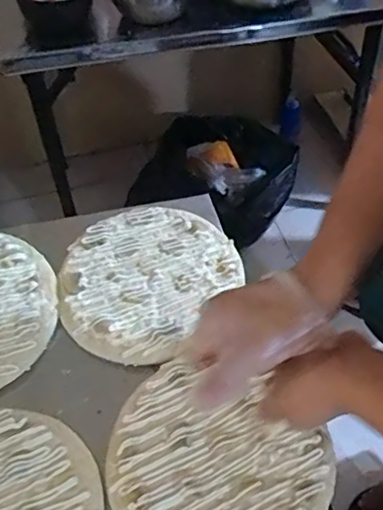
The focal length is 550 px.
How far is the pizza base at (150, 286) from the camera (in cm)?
62.0
